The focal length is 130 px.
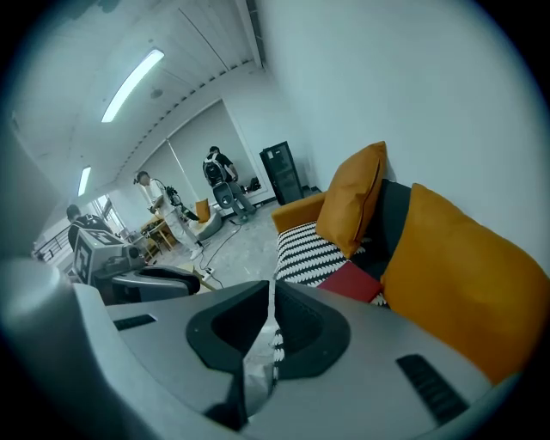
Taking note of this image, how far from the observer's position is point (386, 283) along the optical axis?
34.6 cm

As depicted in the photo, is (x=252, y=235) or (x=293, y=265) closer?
(x=293, y=265)

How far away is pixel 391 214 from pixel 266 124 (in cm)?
261.7

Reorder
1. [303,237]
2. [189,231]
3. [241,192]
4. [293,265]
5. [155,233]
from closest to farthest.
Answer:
1. [293,265]
2. [303,237]
3. [189,231]
4. [241,192]
5. [155,233]

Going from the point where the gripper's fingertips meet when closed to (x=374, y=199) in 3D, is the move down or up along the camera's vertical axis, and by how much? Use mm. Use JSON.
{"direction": "up", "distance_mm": 137}

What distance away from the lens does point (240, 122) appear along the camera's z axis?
2.211 metres

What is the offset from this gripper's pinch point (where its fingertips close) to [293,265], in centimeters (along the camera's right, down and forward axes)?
(11.0, 18.9, 55.3)

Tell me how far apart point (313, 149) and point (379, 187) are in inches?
55.82

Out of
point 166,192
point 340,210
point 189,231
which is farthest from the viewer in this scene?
point 189,231

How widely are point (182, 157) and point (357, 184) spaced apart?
3.677 meters

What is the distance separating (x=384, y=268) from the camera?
1.439 feet

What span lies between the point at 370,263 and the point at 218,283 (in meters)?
1.421

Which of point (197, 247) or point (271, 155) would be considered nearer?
point (271, 155)

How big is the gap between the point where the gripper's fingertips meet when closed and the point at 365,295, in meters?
0.448

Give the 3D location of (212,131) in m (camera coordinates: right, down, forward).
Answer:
(-1.343, -1.940, 2.390)

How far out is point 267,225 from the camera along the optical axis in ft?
6.764

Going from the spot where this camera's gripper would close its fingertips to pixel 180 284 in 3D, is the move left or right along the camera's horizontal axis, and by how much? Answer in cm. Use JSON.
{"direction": "left", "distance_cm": 10.4}

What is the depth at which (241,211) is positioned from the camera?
2512mm

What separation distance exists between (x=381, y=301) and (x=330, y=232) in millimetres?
342

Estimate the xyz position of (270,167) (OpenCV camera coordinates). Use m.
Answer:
(-0.055, -0.800, 1.918)

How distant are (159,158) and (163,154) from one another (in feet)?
0.700

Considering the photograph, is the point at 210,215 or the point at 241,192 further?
the point at 210,215

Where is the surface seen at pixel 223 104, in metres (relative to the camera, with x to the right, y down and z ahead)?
(-1.077, -2.436, 2.125)

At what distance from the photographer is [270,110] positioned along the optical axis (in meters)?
2.072

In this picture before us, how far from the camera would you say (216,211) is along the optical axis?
2903 millimetres

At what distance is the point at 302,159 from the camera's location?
2.426 m

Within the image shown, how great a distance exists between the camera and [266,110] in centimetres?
207.4
